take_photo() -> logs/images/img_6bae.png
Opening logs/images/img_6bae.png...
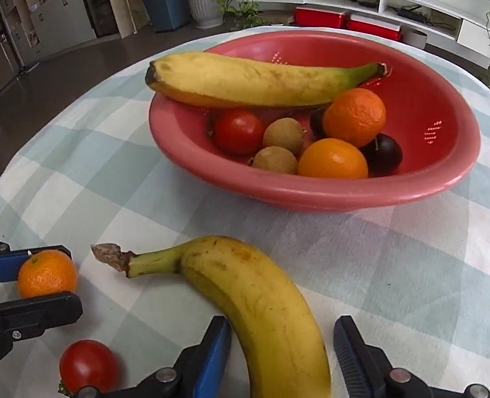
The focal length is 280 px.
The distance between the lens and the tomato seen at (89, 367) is 9.2 cm.
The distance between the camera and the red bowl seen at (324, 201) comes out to 9.3 cm.
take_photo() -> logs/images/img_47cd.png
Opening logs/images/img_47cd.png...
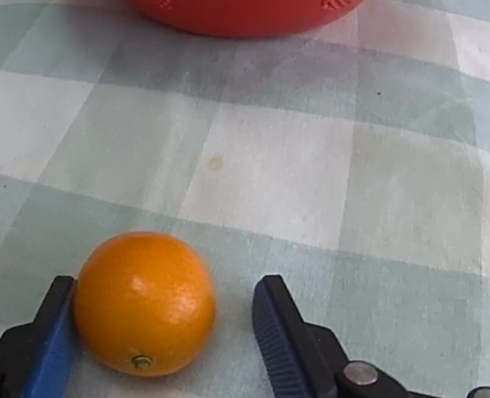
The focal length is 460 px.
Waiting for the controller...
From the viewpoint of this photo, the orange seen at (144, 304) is 9.9 cm away.
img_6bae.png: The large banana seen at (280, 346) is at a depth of 8.7 cm.
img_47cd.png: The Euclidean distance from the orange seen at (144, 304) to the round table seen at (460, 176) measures 12.3 cm.
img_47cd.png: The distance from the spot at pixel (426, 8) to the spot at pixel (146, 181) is 18.2 cm.
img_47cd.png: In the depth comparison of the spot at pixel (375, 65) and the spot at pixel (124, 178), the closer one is the spot at pixel (124, 178).
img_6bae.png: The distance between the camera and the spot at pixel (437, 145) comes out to 13.5 cm.
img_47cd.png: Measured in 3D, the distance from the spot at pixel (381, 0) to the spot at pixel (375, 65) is 5.9 cm.
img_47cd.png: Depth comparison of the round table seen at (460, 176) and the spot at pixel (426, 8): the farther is the spot at pixel (426, 8).
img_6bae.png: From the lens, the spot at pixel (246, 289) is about 10.4 cm away.
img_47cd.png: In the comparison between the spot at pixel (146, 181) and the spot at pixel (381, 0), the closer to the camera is the spot at pixel (146, 181).
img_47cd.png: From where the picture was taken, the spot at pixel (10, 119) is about 16.4 cm away.
